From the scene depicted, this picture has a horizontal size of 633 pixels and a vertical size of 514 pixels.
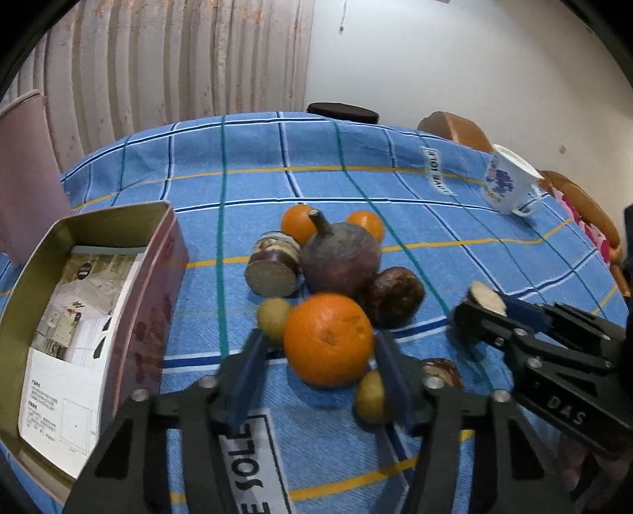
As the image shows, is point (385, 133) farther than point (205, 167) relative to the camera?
Yes

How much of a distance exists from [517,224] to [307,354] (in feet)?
1.33

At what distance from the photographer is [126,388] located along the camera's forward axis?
0.07 m

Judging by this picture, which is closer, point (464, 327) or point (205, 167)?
point (464, 327)

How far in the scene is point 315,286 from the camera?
145 mm

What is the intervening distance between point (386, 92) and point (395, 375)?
2650 millimetres

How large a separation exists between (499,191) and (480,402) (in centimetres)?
38.5

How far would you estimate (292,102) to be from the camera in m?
1.87

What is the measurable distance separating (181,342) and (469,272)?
238 mm

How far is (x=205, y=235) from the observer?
0.19 m

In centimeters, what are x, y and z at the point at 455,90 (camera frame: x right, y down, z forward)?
(138.6, -184.8, 164.5)

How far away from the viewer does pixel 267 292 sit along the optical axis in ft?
0.50

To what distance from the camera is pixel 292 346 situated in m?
0.10

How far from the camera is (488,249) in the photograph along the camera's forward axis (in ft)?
0.74

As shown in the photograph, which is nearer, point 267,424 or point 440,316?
point 267,424

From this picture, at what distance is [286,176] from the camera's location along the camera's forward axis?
0.913 feet

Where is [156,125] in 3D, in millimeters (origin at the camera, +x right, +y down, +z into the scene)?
(-762, -692, 797)

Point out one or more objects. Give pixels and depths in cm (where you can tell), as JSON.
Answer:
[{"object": "open tin box", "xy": [85, 312]}, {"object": "large purple fruit", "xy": [340, 259], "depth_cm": 13.5}]
